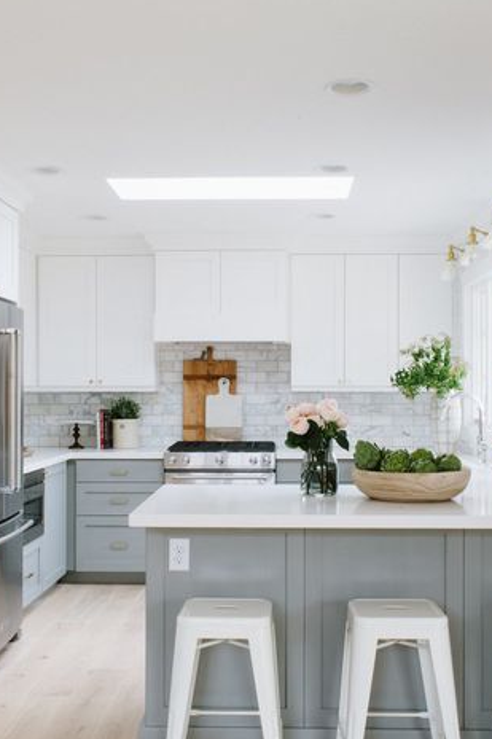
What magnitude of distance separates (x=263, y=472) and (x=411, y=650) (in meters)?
2.87

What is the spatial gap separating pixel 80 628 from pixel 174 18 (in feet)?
11.5

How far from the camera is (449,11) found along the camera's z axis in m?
2.62

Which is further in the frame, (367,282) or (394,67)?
(367,282)

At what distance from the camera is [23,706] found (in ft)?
12.2

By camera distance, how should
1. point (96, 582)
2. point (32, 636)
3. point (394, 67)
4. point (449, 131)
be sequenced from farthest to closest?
point (96, 582)
point (32, 636)
point (449, 131)
point (394, 67)

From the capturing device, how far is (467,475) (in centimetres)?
333

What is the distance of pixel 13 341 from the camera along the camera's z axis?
4.46 m

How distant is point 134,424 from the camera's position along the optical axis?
6.53 metres

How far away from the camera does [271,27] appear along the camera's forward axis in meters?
2.72

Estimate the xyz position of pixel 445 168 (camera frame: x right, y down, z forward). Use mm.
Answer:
(992, -1001, 4382)

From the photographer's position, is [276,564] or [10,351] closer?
[276,564]

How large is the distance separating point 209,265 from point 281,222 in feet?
2.37

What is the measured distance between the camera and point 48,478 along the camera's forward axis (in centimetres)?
561

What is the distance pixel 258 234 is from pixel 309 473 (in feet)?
9.89

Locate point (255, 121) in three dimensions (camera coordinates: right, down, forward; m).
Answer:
(0.04, -1.02, 3.65)

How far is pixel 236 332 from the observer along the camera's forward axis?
6.23 m

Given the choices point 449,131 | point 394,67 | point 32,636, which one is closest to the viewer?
point 394,67

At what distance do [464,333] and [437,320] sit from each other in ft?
1.11

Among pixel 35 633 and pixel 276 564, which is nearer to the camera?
pixel 276 564

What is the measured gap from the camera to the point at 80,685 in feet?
13.1

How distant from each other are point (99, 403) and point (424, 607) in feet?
13.9

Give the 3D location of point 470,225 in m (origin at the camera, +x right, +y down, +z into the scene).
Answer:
(1.46, -0.93, 5.70)
